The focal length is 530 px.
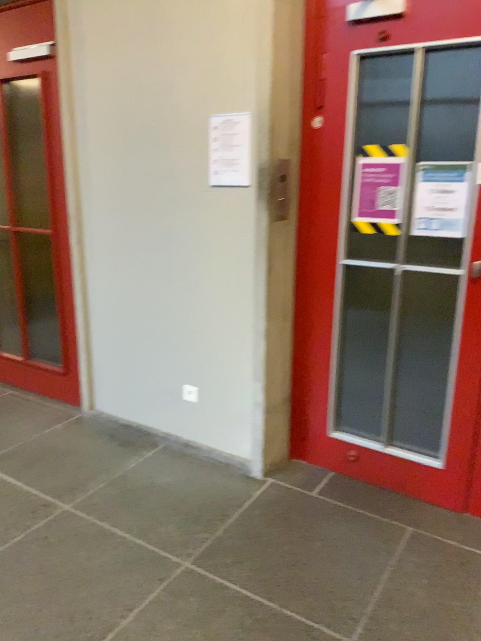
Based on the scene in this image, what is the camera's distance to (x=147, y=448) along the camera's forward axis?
291 centimetres

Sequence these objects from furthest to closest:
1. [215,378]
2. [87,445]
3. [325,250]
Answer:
[87,445] → [215,378] → [325,250]

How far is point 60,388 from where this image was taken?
3484mm

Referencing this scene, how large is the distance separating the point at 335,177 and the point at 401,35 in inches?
23.8

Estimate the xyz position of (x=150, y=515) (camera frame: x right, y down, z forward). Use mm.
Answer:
(-389, 883, 2330)

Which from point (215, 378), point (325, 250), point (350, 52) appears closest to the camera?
point (350, 52)

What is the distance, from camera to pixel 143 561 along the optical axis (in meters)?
2.06

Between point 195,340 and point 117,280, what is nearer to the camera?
point 195,340

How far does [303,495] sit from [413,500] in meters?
0.51

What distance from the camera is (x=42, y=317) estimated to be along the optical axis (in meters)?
4.09

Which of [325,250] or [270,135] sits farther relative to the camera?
[325,250]

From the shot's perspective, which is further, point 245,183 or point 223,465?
point 223,465

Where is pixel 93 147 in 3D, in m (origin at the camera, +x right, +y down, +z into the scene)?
(-0.78, -0.88, 2.84)

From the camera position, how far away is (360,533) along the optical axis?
2229mm

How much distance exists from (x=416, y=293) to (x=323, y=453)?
2.28 metres

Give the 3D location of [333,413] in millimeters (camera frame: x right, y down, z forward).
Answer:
(474, 505, 2703)

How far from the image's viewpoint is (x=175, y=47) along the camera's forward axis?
2.43 m

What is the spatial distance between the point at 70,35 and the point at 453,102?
2.96 metres

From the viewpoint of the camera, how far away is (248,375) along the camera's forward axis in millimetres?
2588

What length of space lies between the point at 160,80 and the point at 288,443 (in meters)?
1.88

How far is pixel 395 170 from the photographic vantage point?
2.31 m

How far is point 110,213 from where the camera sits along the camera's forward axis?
286cm

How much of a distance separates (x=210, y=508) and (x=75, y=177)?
6.22ft
